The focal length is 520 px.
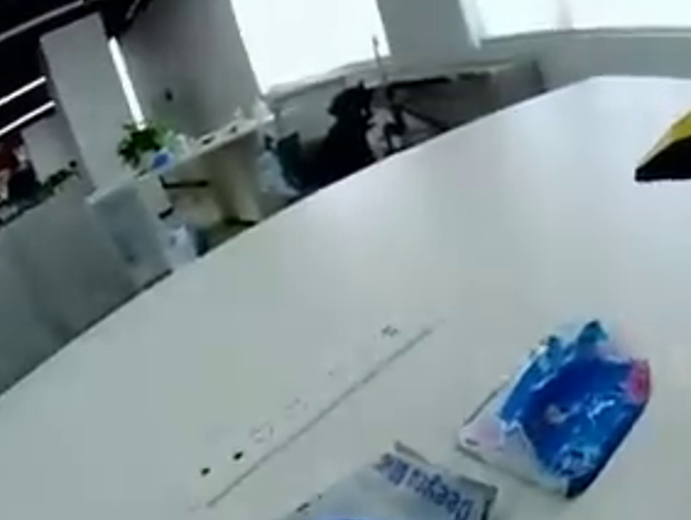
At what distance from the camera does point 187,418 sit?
50.5cm

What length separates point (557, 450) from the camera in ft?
1.004

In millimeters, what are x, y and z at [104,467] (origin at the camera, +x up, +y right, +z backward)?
(-203, -261, -474)

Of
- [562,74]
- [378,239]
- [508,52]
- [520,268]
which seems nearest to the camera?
[520,268]

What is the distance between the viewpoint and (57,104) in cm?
480.0

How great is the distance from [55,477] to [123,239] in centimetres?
137.6

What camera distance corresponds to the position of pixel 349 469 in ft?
1.210

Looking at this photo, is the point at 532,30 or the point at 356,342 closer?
the point at 356,342

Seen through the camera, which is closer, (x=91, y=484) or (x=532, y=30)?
(x=91, y=484)

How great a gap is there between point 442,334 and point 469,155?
661mm

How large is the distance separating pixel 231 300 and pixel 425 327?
33.7cm

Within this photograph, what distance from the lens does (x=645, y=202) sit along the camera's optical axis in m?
0.630

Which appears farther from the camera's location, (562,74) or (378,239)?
(562,74)

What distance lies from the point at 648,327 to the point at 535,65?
2335 millimetres

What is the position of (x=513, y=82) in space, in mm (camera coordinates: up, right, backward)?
(868, 757, -2275)

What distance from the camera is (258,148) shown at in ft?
10.985

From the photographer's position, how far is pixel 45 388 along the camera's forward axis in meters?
0.713

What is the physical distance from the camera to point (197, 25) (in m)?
4.650

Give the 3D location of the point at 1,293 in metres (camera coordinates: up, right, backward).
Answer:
(-0.031, -0.768, -0.972)

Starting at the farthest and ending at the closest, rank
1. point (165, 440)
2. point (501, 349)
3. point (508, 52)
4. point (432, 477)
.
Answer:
point (508, 52)
point (165, 440)
point (501, 349)
point (432, 477)

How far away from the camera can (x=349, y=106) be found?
2.583m

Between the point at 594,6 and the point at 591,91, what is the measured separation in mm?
989

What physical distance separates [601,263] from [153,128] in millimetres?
3309
